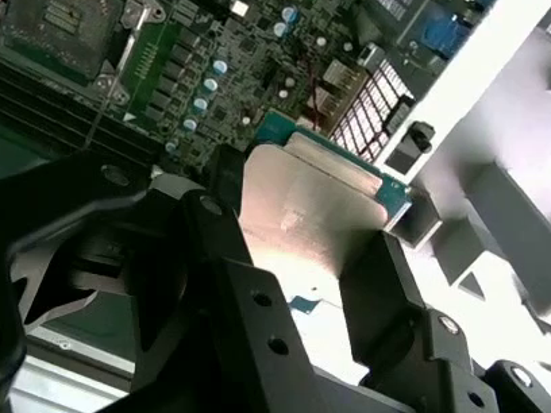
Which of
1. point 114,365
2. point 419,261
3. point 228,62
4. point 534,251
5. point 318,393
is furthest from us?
point 114,365

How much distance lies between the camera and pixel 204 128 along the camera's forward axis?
0.346 m

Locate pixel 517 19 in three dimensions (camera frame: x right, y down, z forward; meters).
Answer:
(0.075, -0.058, 0.172)

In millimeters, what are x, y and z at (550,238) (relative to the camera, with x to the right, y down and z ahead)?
(151, 18, 295)

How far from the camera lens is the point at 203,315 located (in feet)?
0.283

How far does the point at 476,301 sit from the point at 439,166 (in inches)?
5.32

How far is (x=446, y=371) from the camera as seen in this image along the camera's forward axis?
95mm

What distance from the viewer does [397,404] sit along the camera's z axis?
0.292 ft

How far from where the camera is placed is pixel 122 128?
1.122 ft

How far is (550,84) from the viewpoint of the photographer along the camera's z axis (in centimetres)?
35.0

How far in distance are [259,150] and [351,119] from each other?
16.4cm

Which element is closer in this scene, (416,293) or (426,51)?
(416,293)

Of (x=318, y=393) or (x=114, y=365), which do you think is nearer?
(x=318, y=393)

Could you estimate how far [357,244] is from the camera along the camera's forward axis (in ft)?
0.495

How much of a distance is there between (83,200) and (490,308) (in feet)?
1.378

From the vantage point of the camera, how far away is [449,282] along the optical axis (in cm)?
38.2

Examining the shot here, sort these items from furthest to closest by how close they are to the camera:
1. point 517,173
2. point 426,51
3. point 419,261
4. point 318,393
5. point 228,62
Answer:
point 419,261, point 517,173, point 228,62, point 426,51, point 318,393

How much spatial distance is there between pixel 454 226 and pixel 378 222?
27.3 cm

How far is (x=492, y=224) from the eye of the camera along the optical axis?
347 mm

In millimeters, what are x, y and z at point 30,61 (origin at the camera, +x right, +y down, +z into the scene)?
(-147, -87, 323)

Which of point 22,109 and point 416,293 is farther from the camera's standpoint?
point 22,109

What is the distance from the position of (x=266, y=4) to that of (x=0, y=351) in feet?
0.925

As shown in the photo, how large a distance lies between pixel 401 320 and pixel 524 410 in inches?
1.29
